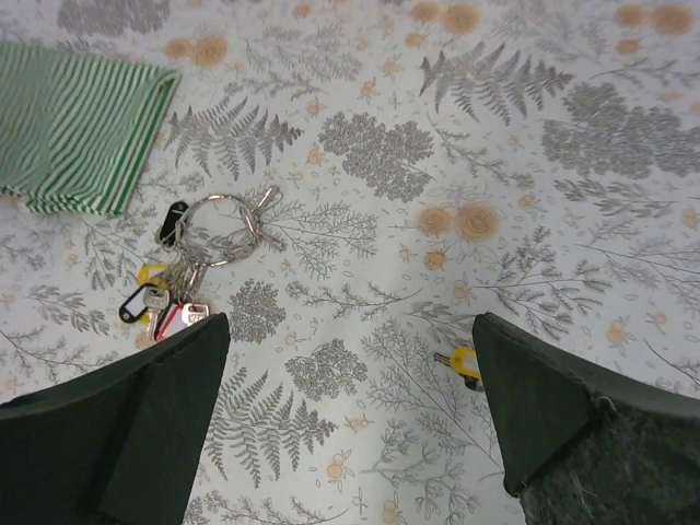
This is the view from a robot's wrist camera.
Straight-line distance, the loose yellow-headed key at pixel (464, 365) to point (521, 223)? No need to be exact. 0.15 m
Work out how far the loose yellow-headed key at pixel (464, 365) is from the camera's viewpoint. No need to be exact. 0.38 m
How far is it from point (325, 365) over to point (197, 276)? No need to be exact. 0.16 m
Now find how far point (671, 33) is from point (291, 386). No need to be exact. 0.52 m
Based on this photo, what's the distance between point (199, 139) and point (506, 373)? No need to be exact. 0.44 m
